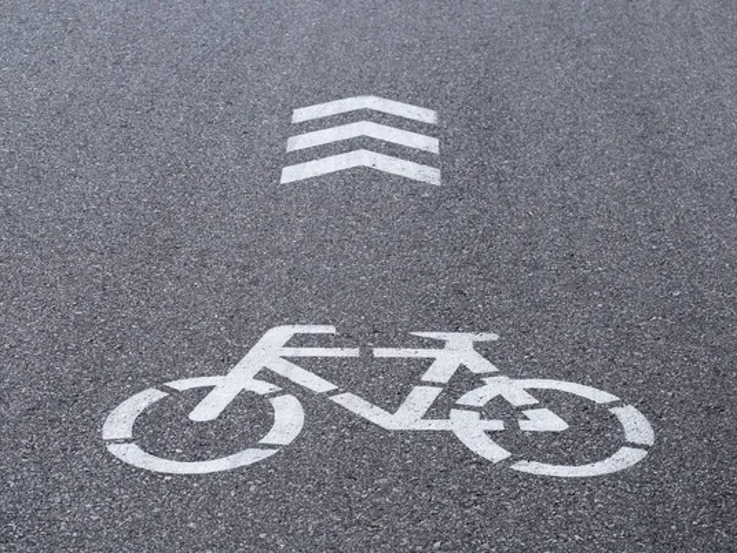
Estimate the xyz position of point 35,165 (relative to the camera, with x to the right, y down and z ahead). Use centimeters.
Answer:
(-198, -66, 787)

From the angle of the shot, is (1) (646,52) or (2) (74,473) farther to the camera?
(1) (646,52)

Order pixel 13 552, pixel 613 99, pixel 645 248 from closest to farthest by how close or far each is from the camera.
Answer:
pixel 13 552
pixel 645 248
pixel 613 99

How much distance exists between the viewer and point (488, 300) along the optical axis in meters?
6.49

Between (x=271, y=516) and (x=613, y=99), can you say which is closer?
(x=271, y=516)

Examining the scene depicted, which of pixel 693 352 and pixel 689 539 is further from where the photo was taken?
pixel 693 352

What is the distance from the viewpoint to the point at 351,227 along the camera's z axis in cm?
725

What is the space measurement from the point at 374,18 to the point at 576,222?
3648mm

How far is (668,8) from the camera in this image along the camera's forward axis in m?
10.9

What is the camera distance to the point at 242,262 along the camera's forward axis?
22.5ft

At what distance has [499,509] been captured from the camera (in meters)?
4.91

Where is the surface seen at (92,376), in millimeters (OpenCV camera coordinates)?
(-1201, 434, 5789)

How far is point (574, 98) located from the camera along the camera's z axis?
8977 millimetres

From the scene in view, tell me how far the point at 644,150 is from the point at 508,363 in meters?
2.83

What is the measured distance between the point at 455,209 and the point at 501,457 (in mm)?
2481

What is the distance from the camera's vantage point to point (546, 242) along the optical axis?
7.10 metres

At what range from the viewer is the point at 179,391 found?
18.6 ft

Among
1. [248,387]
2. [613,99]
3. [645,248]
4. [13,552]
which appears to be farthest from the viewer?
[613,99]

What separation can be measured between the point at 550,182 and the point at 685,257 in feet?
3.60

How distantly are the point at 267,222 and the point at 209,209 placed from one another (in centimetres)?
36

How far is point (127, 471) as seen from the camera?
5.11 metres

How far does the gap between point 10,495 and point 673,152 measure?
487 centimetres

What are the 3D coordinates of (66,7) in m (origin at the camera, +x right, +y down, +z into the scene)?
(-2.40, -2.14, 10.56)
